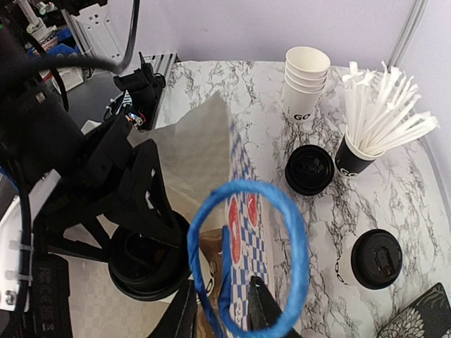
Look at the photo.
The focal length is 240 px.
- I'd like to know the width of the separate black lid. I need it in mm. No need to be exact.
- I'd put it at 90mm.
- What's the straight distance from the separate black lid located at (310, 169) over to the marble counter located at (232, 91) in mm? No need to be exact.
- 293mm or so.
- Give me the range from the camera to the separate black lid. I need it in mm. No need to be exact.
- About 440mm.
